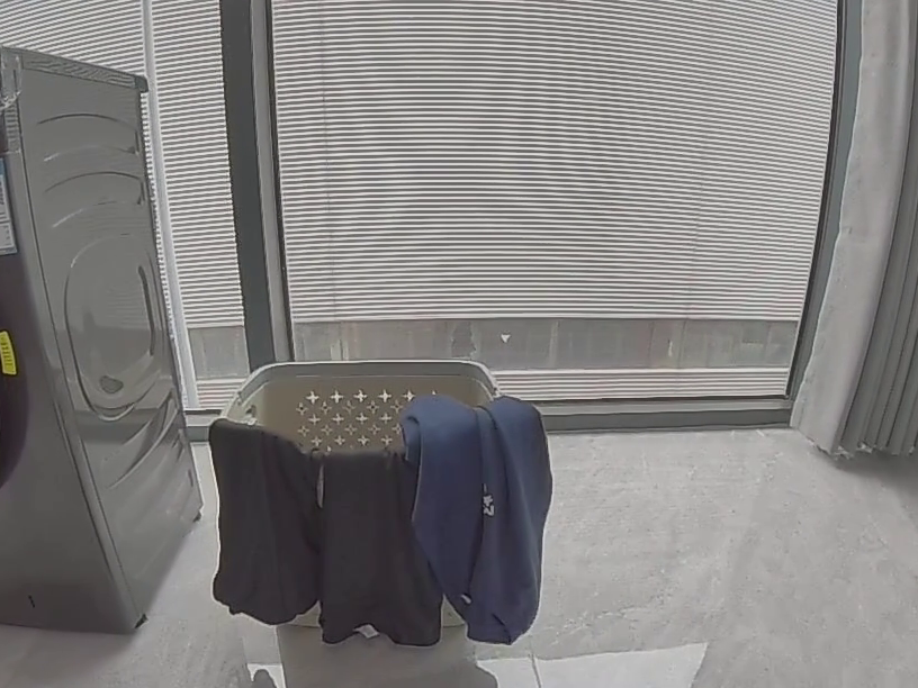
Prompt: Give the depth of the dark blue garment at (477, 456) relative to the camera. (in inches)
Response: 27 inches.

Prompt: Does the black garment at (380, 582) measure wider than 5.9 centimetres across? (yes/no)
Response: Yes.

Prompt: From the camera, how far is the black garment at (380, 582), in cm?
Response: 76 centimetres.

